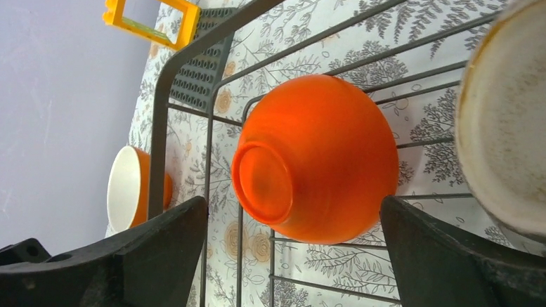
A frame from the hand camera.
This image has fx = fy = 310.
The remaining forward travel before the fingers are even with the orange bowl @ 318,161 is 1.5 cm.
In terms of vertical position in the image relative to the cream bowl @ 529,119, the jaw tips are further down.
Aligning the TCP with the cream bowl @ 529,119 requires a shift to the right.
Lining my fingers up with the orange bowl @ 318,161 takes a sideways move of 1.2 cm to the right.
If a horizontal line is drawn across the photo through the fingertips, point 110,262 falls below it.
